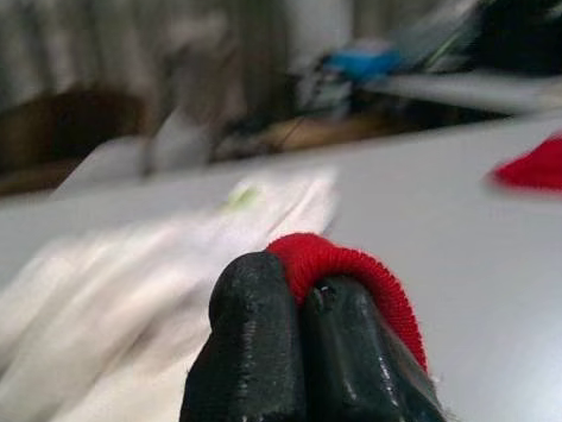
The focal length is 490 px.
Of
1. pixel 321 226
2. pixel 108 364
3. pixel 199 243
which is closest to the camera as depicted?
pixel 108 364

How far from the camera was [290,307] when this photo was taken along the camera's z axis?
0.07m

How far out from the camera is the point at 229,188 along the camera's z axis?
0.75 metres

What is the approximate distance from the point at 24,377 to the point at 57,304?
0.06 m

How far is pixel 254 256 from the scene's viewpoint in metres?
0.09

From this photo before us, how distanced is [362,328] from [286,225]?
1.704 feet

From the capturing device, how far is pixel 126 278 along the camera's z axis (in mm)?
398

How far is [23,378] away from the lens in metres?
0.35

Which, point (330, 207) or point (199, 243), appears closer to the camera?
point (199, 243)

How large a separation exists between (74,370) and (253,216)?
318 millimetres

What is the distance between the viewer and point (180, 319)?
0.38 meters

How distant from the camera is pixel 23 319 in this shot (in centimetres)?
36.6

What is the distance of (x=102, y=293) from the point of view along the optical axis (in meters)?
0.38

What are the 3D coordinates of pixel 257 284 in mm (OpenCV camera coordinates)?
(-4, 12, 77)

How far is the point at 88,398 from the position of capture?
0.33 metres

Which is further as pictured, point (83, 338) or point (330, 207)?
point (330, 207)

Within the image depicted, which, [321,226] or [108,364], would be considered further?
[321,226]

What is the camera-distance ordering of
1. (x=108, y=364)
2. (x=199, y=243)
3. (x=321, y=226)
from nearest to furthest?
(x=108, y=364) < (x=199, y=243) < (x=321, y=226)

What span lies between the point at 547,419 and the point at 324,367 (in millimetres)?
329

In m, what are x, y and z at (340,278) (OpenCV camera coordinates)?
(0.010, 0.012, 0.083)

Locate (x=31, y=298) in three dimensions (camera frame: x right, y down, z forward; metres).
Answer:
(-0.212, 0.074, 0.391)

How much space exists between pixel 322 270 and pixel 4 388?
0.38 m
